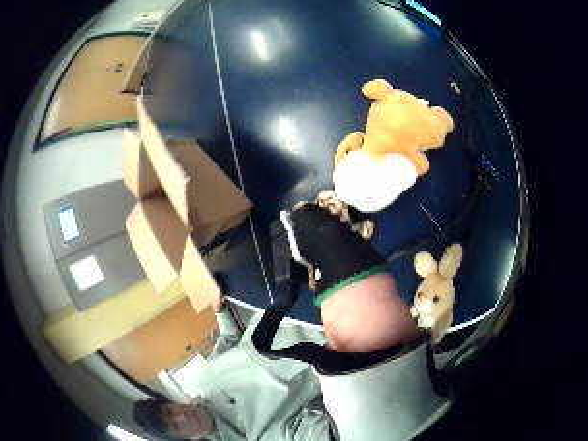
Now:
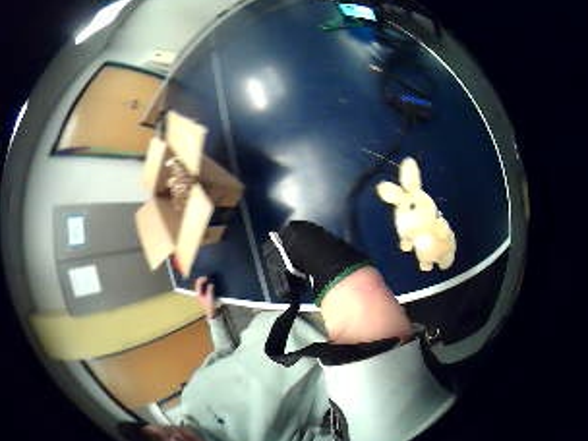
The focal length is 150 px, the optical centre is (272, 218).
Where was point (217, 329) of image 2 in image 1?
[223, 320]
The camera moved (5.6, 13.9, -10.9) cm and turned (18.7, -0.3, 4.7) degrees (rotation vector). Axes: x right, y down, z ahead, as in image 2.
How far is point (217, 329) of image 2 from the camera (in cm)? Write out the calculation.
Same point in image 1: (223, 320)
Lens distortion: too large to triangulate
Depth ~ 47.1 cm
